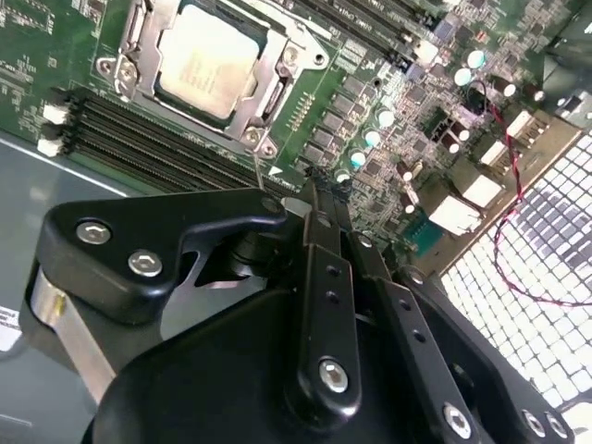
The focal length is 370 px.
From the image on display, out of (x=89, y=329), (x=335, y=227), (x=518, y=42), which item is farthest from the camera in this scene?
(x=518, y=42)

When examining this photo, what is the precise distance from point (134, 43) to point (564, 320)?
220 millimetres

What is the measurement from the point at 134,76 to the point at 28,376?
14.0 cm

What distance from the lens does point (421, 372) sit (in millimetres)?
71

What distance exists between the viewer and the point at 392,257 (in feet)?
0.76

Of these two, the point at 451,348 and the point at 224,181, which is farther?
the point at 224,181

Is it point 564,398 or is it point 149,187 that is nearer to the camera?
point 564,398

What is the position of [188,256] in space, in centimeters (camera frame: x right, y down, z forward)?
(-2.8, 0.9, 9.5)

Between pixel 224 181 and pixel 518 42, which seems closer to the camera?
pixel 518 42

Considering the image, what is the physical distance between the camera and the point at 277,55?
176 mm

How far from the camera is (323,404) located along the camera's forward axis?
0.188ft

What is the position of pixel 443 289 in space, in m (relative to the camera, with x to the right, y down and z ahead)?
(0.082, 0.039, 0.202)

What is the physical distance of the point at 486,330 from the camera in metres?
0.17

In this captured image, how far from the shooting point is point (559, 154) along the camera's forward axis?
0.556 ft

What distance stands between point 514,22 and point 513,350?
14.9 cm

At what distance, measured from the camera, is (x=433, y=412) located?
0.06 meters

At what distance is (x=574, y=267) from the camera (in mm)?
141

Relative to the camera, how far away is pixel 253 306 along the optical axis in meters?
0.08

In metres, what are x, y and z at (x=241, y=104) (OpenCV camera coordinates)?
(-0.027, -0.060, 0.188)

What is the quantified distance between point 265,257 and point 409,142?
0.13 meters

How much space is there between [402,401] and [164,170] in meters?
0.19

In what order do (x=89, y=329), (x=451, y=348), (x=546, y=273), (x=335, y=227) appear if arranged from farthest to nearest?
(x=546, y=273), (x=335, y=227), (x=451, y=348), (x=89, y=329)

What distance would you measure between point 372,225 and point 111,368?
0.19 meters
